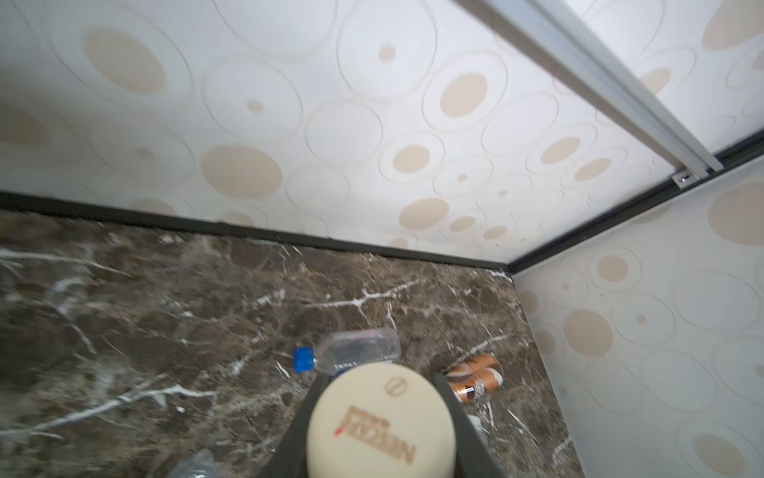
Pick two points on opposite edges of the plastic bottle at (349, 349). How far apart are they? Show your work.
Actual size ≈ 16.3 cm
Edge pixels: (293, 364), (398, 337)
Size in the image = √((398 - 293)² + (364 - 337)²) = 108 px
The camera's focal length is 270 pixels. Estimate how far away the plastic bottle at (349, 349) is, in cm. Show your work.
Distance = focal length · actual size / size in the image = 270 · 16.3 / 108 = 40.8 cm
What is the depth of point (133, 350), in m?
0.32
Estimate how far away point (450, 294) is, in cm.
61.8
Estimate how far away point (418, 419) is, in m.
0.07
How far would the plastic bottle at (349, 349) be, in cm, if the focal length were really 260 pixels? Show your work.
Distance = focal length · actual size / size in the image = 260 · 16.3 / 108 = 39.2 cm
